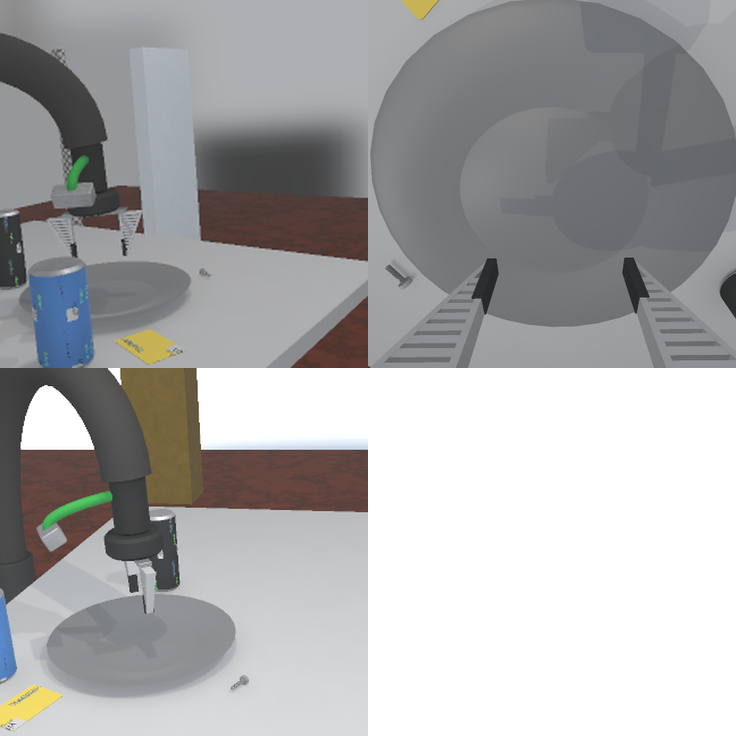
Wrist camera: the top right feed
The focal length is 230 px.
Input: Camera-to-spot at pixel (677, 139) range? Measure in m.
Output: 0.158 metres
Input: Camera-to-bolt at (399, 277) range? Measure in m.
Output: 0.238 metres
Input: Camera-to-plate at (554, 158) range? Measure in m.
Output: 0.178 metres
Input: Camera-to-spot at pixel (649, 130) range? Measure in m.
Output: 0.160 metres
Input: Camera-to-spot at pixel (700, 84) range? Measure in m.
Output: 0.135 metres
